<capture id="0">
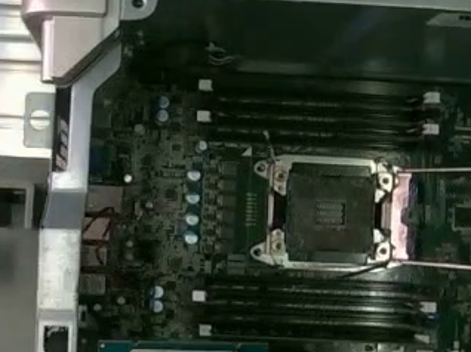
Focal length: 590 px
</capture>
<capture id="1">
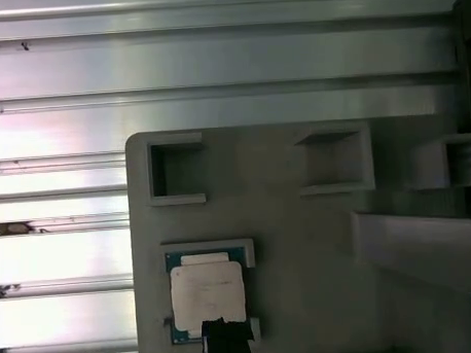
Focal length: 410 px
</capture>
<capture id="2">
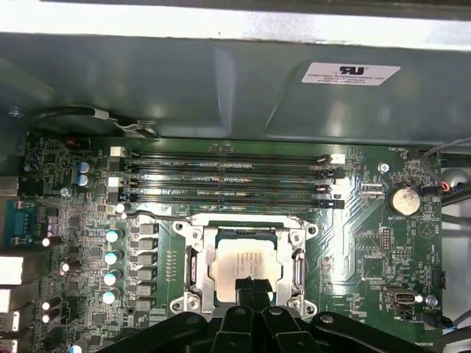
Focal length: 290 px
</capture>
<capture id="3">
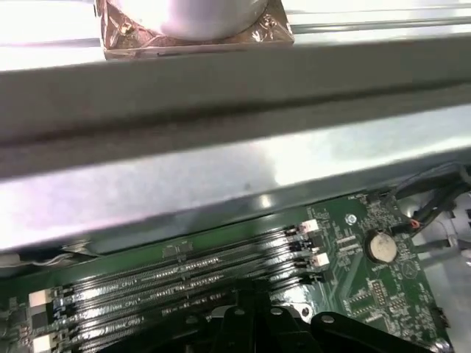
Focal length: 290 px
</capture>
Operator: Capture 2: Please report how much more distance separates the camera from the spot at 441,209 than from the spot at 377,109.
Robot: Behind the spot at 377,109, at a greater camera distance, sits the spot at 441,209, by 8.7cm.
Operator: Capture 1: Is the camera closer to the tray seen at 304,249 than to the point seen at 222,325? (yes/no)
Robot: no
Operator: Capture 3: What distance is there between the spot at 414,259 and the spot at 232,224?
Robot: Measured in 3D, the distance from the spot at 414,259 to the spot at 232,224 is 13.6cm.
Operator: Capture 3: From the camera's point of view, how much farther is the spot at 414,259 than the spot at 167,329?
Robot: The extra depth of the spot at 414,259 over the spot at 167,329 is 11.0cm.
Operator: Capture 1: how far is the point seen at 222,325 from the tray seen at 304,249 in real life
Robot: As the crow flies, the tray seen at 304,249 to the point seen at 222,325 is 11.8cm.
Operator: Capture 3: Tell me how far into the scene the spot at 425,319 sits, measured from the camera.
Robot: Measured from the camera, the spot at 425,319 is 19.7cm away.
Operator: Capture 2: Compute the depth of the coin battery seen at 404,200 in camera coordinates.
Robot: The distance between the lens and the coin battery seen at 404,200 is 20.7cm.
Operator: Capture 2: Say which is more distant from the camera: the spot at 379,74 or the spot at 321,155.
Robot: Depth comparison of the spot at 379,74 and the spot at 321,155: the farther is the spot at 321,155.
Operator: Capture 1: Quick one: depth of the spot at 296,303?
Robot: Along the camera's viewing axis, the spot at 296,303 is 26.0cm out.
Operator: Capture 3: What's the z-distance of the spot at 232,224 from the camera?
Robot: As far as I can tell, the spot at 232,224 is 18.5cm from the camera.
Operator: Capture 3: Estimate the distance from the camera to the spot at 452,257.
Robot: The depth of the spot at 452,257 is 23.0cm.
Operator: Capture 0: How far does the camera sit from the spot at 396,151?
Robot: The distance from the camera to the spot at 396,151 is 41.3cm.
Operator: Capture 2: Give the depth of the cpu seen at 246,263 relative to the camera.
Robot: The range from the camera to the cpu seen at 246,263 is 20.0cm.
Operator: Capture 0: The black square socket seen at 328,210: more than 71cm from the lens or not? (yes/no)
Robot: no
